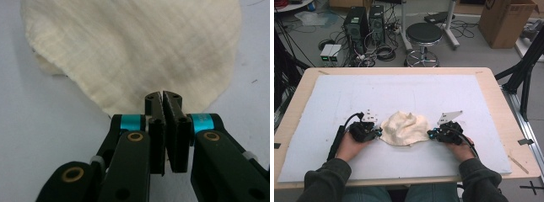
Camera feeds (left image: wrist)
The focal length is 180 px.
the point at (231, 125) camera range ... 105 mm
less depth (the point at (261, 28) vs the point at (50, 50)) ... the point at (50, 50)
the point at (175, 135) depth estimate ... 71 mm
depth of the point at (76, 45) ... 103 mm
the point at (182, 123)/the point at (116, 76) closer to camera ... the point at (182, 123)
